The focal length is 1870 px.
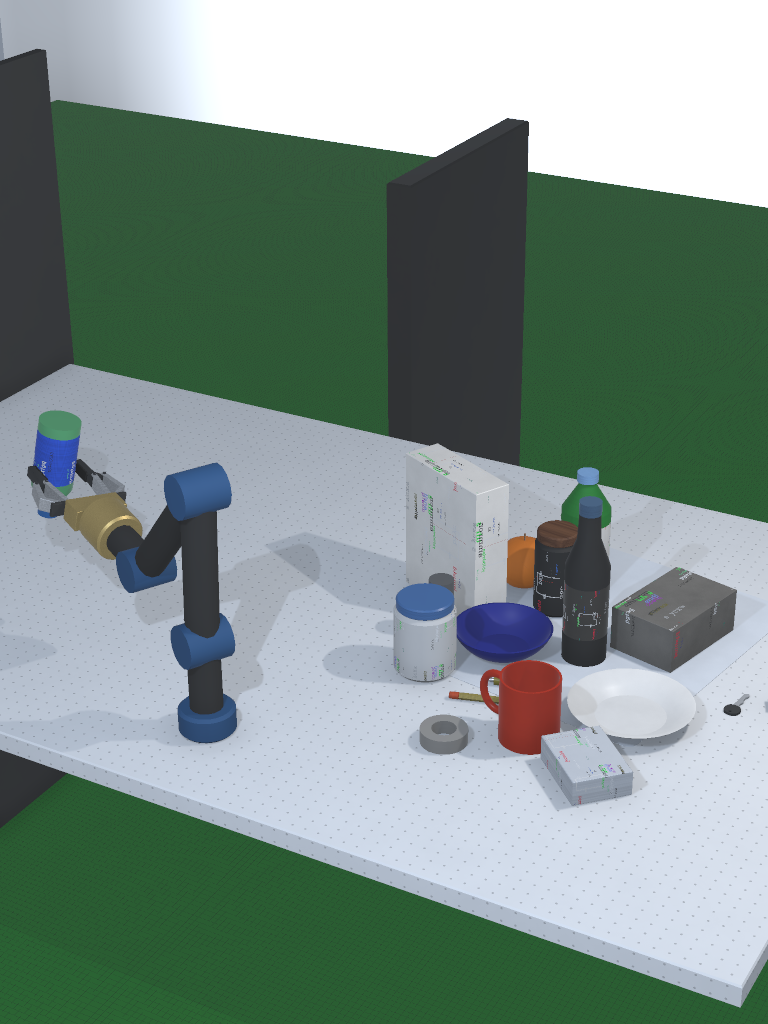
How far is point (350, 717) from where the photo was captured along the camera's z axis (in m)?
2.382

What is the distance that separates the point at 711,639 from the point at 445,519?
39.4cm

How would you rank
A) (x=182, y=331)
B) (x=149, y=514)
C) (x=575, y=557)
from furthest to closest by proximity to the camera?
(x=182, y=331) → (x=149, y=514) → (x=575, y=557)

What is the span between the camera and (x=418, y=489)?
8.520ft

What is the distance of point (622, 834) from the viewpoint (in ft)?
7.090

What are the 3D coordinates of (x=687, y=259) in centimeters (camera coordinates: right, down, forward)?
(103.4, -86.1, 638.0)

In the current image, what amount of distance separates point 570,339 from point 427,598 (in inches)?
134.27

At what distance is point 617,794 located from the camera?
2222mm

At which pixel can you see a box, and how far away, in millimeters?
(673, 619), 2467 millimeters

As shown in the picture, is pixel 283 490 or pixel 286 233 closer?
pixel 283 490

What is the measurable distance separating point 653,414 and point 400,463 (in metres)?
2.319

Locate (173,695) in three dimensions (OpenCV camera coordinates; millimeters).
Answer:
(-273, 238, 2431)

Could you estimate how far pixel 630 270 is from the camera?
6287 millimetres

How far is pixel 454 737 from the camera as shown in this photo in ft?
7.568

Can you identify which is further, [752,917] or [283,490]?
[283,490]

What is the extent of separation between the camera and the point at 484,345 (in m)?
4.425

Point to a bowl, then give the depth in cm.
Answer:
[503,631], 255.6 cm

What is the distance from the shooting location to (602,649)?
248.4 centimetres

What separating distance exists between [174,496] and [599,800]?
2.024ft
